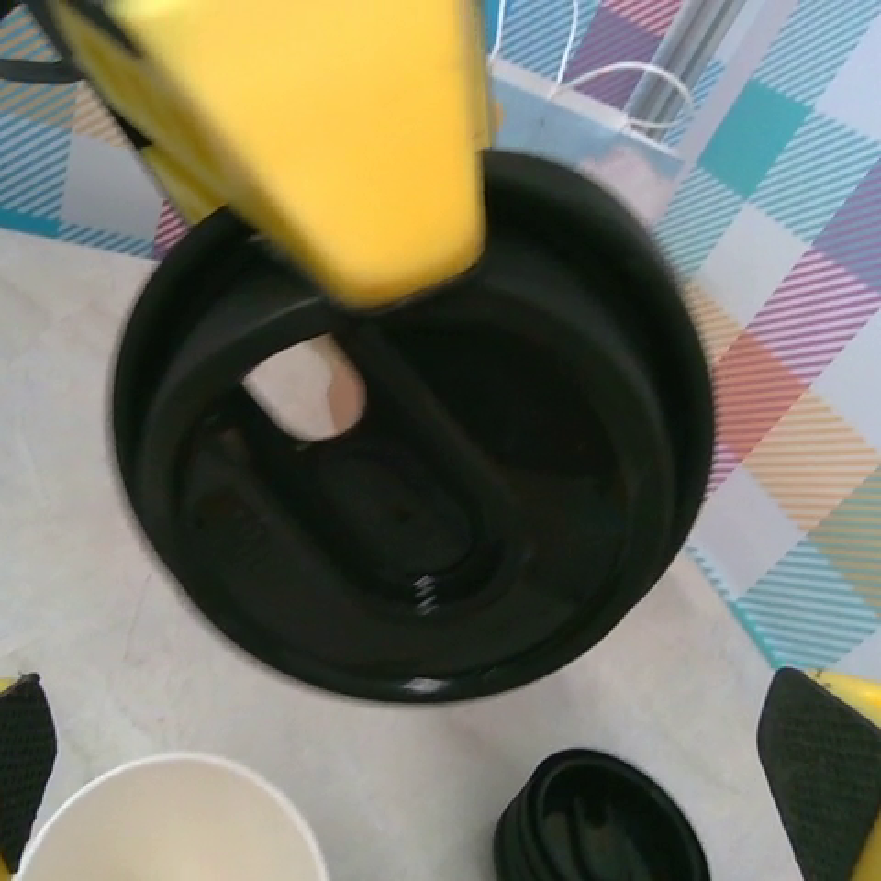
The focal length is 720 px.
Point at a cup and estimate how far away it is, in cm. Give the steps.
Position in the image: (180, 815)
Endpoints: (52, 817), (301, 817)
Size in pixels = 301 - 52 = 249 px
Physical size ~ 7.3 cm
Depth = focal length * physical size / size in pixels = 720 * 7.3 / 249 = 21.1 cm
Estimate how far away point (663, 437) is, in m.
0.087
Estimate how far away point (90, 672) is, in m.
0.350
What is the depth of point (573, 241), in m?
0.088
